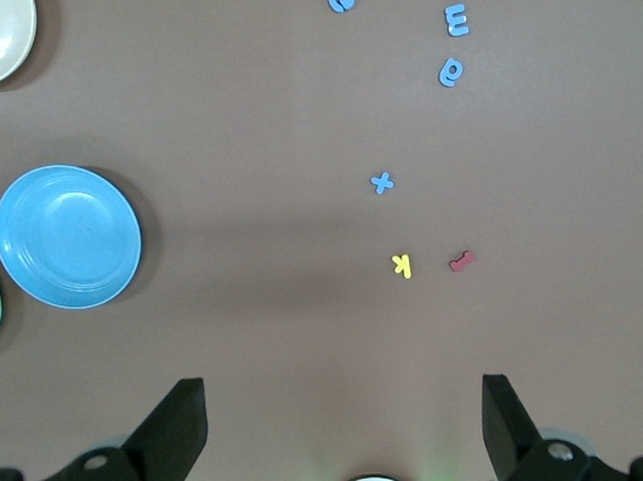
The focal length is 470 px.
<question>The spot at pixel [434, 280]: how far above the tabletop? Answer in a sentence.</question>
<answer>It's 0.0 cm up.</answer>
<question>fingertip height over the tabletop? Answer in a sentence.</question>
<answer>I'd estimate 47.7 cm.</answer>
